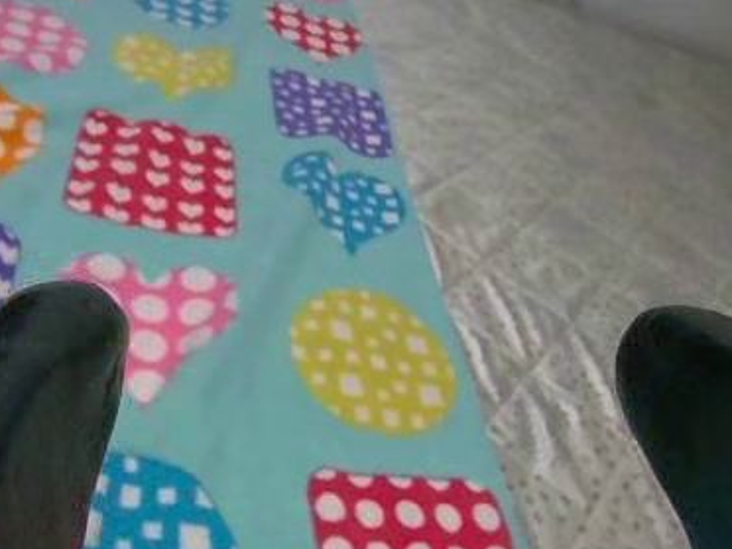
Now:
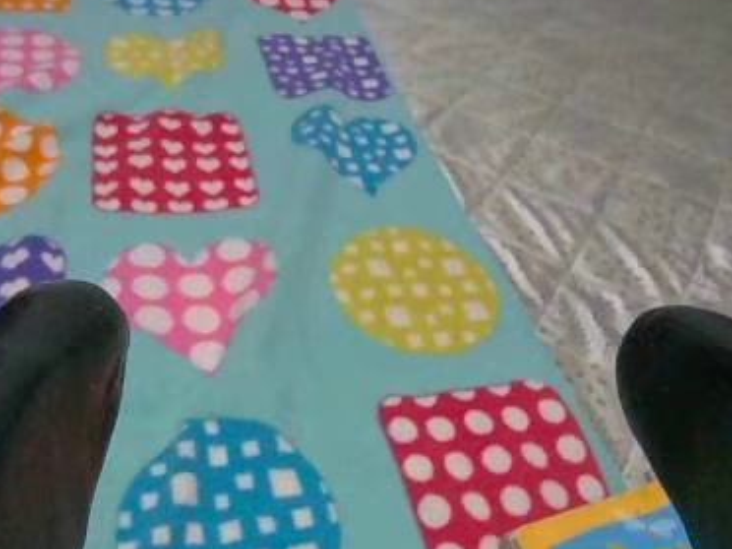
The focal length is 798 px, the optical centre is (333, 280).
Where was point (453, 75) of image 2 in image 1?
[456, 150]
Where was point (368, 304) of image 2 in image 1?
[323, 365]
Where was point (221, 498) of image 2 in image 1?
[123, 544]
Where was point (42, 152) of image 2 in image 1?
[24, 135]
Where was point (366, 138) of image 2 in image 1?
[358, 194]
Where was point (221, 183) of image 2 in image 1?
[200, 208]
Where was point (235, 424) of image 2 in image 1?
[156, 465]
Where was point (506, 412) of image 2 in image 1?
[440, 509]
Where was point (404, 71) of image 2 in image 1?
[409, 135]
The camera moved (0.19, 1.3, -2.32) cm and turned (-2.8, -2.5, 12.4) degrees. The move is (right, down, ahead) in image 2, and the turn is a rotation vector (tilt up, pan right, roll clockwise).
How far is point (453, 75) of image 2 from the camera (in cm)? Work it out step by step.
Match in image 1: (456, 150)
Lens distortion: small
Corrected for the turn = (456, 150) rotated by (2.8, 2.5, -12.4) degrees = (457, 81)
Disparity in y = 81 - 75 = 6 px, too small to triangulate
Estimated depth: about 88.7 cm
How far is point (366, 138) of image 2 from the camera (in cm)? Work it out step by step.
Match in image 1: (358, 194)
Lens distortion: small
Corrected for the turn = (358, 194) rotated by (2.8, 2.5, -12.4) degrees = (369, 147)
Disparity in y = 147 - 138 = 9 px, too small to triangulate
Estimated depth: about 74.8 cm
